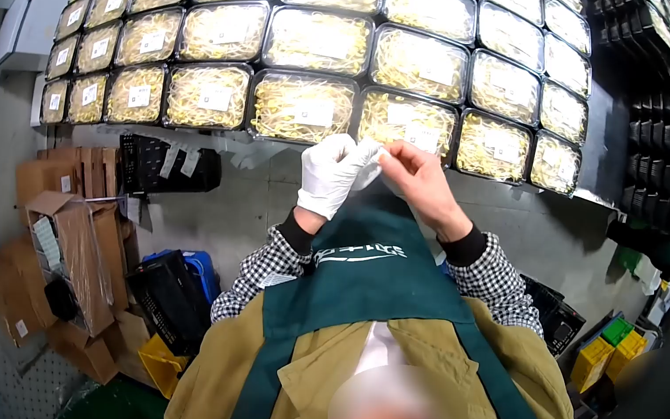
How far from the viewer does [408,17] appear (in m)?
0.383

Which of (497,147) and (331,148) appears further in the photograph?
(497,147)

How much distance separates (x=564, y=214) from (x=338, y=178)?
200.1cm

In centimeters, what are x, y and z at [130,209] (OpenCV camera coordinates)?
(-120.4, 0.3, 127.4)

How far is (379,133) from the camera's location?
17.27 inches

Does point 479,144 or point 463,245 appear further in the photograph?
point 479,144

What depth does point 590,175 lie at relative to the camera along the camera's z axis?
56.5 centimetres

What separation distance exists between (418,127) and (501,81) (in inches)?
8.08

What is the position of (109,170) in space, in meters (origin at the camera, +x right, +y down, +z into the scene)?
(-1.361, -0.225, 1.203)

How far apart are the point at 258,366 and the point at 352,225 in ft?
1.163

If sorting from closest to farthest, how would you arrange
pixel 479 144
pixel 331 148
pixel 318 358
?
pixel 318 358, pixel 331 148, pixel 479 144

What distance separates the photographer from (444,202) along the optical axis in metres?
0.304

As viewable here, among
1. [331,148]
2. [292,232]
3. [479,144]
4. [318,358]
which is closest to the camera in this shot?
[318,358]

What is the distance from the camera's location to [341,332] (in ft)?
0.769

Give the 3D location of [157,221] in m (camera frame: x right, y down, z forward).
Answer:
(-1.115, 0.077, 1.449)

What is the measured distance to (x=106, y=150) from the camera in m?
1.228

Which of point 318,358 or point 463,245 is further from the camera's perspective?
point 463,245

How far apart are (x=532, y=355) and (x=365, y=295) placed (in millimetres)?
190

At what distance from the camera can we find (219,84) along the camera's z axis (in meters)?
0.417

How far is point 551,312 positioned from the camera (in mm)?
744

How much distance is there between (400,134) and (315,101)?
0.152m

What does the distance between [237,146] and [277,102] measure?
36.59 inches

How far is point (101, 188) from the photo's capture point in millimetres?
1255
